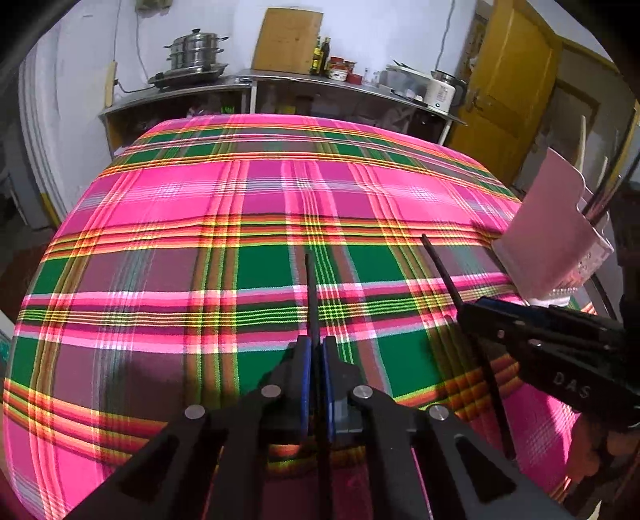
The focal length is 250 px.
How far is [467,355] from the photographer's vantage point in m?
0.139

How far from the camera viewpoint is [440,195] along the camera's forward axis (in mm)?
269

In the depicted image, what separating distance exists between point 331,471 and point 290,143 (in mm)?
339

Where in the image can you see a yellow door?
(516, 80)

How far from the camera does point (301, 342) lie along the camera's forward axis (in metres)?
0.114

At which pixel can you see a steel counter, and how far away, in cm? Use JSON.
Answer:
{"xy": [279, 78], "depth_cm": 76.0}

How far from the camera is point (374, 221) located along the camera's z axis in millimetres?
206

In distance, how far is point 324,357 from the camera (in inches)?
4.06

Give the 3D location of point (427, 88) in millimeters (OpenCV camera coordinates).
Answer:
(620, -1079, 965)

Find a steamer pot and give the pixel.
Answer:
[196, 50]

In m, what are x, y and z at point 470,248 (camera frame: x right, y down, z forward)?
(0.154, -0.032, 0.212)

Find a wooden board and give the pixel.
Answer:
[288,38]

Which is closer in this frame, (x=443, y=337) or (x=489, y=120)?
(x=443, y=337)

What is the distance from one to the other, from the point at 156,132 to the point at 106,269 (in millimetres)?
324

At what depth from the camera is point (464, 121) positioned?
103.5cm

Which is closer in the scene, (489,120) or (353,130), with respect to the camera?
(353,130)

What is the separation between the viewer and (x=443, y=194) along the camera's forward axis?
0.895 feet

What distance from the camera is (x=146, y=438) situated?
7.9cm

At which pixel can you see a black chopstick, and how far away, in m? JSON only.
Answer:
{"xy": [311, 296], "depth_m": 0.147}

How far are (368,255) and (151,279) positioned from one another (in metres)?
0.154

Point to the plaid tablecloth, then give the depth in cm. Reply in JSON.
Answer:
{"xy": [239, 223], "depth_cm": 17.6}

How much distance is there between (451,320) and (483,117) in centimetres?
162.9

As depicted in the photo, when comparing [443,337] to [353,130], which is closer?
[443,337]
